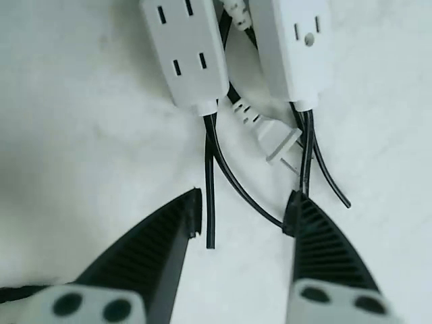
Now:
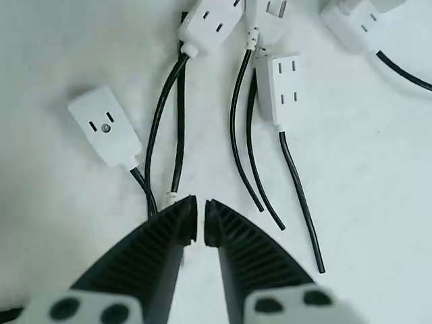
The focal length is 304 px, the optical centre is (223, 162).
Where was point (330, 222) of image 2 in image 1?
[401, 213]
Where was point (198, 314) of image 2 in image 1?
[224, 306]
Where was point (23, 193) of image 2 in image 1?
[12, 173]
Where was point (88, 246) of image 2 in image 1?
[93, 232]
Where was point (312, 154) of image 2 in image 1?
[389, 124]
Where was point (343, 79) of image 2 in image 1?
out of view
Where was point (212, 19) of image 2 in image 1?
out of view
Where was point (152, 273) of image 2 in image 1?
on the gripper
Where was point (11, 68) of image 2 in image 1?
out of view
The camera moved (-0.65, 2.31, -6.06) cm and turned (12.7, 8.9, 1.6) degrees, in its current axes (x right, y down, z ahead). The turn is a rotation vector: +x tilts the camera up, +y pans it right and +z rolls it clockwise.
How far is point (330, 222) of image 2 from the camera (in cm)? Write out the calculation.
In image 1: (401, 213)
Lens distortion: small
Without the rotation = (401, 213) rotated by (-12.7, -8.9, -1.6) degrees = (353, 275)
Shift in y = 275 - 222 = 53 px
Pixels from centre = 275 - 162 = 113 px
Depth = (focal length * move down - pixels from centre * move ahead) / shift = (304 * 2.31 - 113 * (-6.06)) / 53 = (702.24 - (-684.78)) / 53 = 1387.02 / 53 = 26.2 cm
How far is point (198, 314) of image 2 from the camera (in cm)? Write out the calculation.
In image 1: (224, 306)
Lens distortion: small
Without the rotation = (224, 306) rotated by (-12.7, -8.9, -1.6) degrees = (179, 403)
Shift in y = 403 - 314 = 89 px
Pixels from centre = 403 - 162 = 241 px
Depth = (focal length * move down - pixels from centre * move ahead) / shift = (304 * 2.31 - 241 * (-6.06)) / 89 = (702.24 - (-1460.46)) / 89 = 2162.7 / 89 = 24.3 cm
